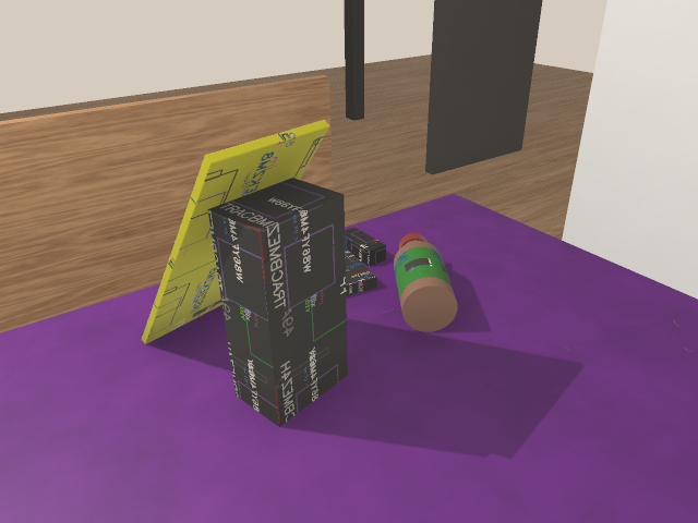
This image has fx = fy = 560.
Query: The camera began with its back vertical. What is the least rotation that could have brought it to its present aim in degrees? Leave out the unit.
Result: 29
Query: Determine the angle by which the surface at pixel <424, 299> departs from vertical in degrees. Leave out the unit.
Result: 0
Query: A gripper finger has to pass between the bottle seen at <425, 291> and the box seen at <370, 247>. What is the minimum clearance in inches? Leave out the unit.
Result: 0.7
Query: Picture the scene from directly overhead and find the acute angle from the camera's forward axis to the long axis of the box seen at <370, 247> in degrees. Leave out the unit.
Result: 36
